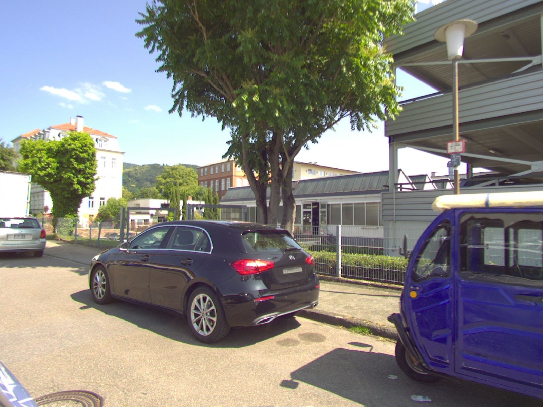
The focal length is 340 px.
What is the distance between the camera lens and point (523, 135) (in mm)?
11995

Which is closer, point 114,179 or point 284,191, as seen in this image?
point 284,191

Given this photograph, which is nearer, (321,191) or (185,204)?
(321,191)

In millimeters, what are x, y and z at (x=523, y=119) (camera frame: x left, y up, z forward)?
(-7352, 2383, 9960)

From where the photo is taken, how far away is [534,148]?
12.8m

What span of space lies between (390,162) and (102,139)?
212 ft

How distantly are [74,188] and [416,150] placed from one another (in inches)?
659

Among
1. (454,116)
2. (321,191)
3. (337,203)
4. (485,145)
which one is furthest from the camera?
(321,191)

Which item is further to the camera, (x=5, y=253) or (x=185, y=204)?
(x=185, y=204)

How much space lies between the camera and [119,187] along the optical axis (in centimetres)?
6464

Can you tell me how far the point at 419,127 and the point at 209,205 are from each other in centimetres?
6367

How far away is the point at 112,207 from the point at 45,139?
1547 cm

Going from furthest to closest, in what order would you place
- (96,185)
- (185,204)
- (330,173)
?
1. (330,173)
2. (185,204)
3. (96,185)

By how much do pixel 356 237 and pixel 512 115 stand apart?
20828mm

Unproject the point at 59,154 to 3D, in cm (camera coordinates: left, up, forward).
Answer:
(1095, 247, 1731)

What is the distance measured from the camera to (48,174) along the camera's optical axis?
17.0m

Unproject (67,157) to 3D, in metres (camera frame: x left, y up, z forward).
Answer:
(10.39, 2.29, 17.07)

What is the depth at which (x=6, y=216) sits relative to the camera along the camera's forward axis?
579 inches

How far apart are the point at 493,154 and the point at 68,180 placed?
20513mm

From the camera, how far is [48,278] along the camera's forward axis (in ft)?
29.5

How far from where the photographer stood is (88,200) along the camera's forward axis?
18502 millimetres

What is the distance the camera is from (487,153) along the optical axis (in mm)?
15286

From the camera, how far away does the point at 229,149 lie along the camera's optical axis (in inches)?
477
